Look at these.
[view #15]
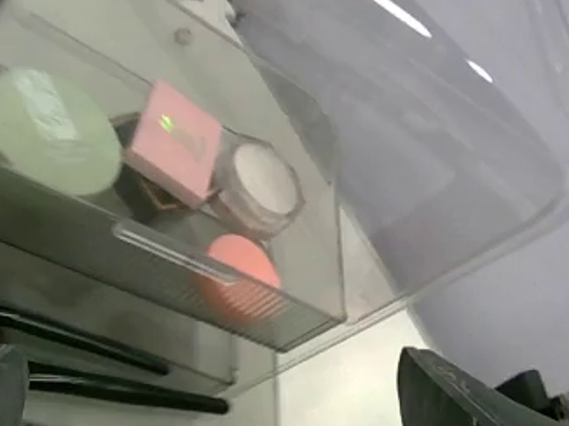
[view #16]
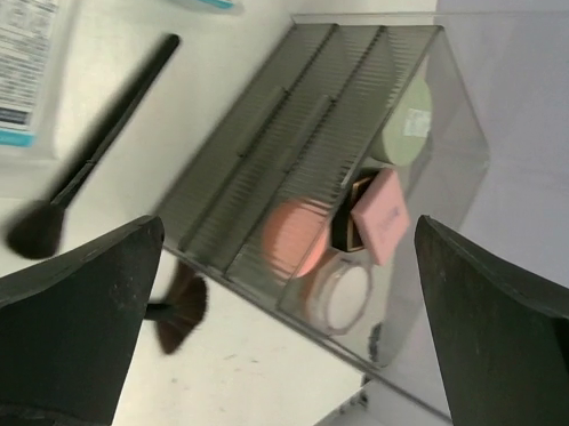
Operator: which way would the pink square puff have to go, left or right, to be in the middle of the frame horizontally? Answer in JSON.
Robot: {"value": "left"}
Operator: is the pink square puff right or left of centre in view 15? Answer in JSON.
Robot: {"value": "left"}
